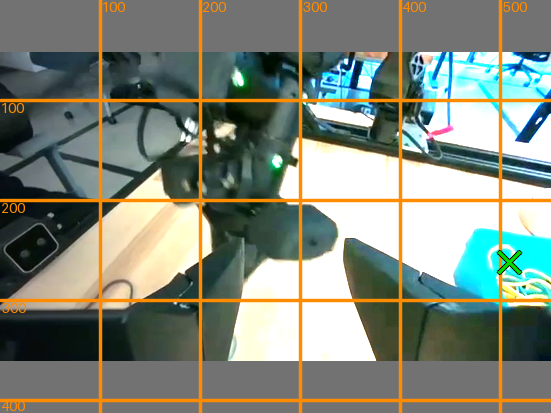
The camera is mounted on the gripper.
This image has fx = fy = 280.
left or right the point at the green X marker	right
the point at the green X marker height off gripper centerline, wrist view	12.1 cm down
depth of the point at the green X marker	32.3 cm
